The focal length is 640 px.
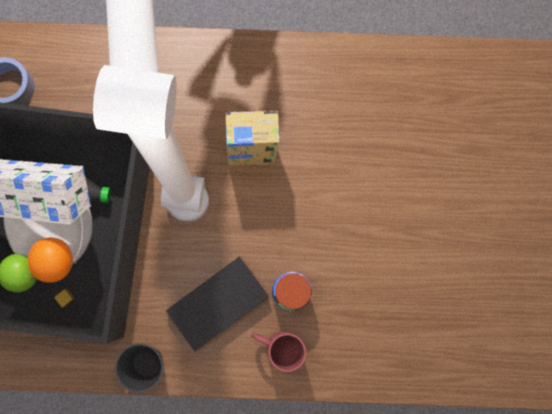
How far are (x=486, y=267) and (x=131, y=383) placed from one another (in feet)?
2.413

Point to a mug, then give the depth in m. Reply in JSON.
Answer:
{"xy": [283, 350], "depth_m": 1.266}

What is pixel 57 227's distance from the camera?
1.236 meters

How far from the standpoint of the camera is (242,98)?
1.341m

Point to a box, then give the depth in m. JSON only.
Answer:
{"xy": [252, 137], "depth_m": 1.140}

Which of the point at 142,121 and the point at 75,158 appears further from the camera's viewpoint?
the point at 75,158

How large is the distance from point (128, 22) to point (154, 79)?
7.6 centimetres

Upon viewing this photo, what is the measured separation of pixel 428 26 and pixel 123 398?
154.2 centimetres

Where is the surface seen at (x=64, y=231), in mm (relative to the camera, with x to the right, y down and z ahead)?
(-414, 47, 1231)

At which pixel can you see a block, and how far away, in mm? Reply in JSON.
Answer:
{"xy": [65, 298], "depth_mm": 1232}

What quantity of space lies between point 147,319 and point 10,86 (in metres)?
0.568

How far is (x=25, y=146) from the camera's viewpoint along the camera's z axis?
1297mm

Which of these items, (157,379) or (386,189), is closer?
(157,379)

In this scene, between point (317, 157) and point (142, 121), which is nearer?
point (142, 121)

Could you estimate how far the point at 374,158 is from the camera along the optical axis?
4.387ft

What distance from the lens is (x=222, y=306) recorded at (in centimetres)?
123.9

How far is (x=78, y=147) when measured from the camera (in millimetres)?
1303

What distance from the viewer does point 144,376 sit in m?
1.239

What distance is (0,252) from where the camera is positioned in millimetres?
1262

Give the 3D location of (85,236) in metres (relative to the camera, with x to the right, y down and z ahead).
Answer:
(-0.343, 0.054, 1.132)

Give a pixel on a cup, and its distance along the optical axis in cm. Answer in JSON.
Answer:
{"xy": [139, 367], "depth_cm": 124.5}
